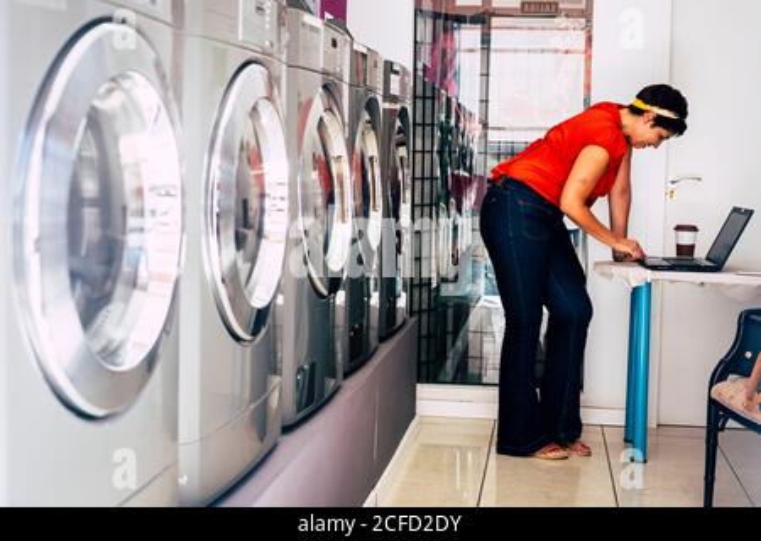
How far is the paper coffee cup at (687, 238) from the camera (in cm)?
421.1
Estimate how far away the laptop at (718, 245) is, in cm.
390.0
